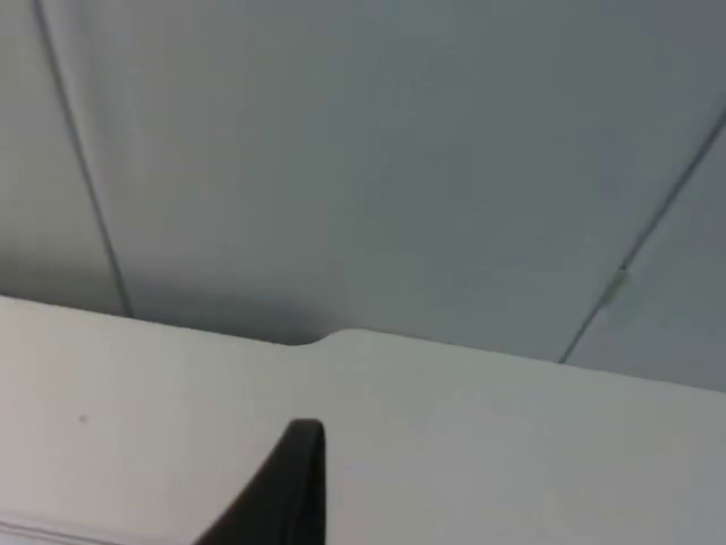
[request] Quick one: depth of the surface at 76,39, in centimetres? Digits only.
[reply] 42.3
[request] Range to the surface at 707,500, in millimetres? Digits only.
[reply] 549
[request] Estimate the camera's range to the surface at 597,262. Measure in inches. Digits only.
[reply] 19.7
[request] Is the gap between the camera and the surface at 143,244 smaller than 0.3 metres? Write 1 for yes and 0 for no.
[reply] 0
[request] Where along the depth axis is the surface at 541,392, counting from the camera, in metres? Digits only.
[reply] 0.597
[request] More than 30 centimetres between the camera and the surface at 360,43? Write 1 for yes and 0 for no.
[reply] 1
